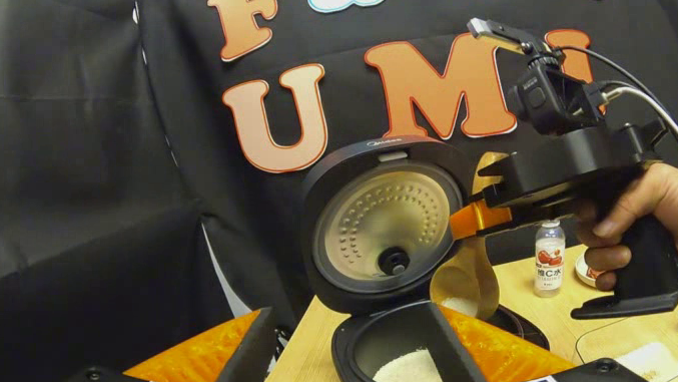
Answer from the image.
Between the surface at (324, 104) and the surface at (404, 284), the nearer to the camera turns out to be the surface at (404, 284).
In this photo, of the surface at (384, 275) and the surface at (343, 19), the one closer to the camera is the surface at (384, 275).
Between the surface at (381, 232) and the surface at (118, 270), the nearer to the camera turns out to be the surface at (381, 232).
